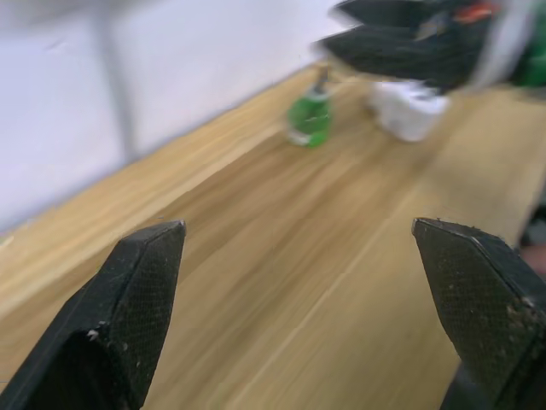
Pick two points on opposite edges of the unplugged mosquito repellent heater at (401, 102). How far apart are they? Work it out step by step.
True span ~ 8.0 cm
Opposite edges: (373, 84), (435, 125)
Span in the image = sqrt((435 - 373)**2 + (125 - 84)**2) = 74 px
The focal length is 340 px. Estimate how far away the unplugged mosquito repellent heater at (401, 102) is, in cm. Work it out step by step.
Distance = focal length * true span / span in the image = 340 * 8.0 / 74 = 36.8 cm
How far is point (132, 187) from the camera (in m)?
0.30
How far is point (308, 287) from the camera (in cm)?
26.0
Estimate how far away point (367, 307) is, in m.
0.26
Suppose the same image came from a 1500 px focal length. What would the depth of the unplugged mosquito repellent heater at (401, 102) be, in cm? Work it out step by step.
Distance = focal length * true span / span in the image = 1500 * 8.0 / 74 = 162.2 cm
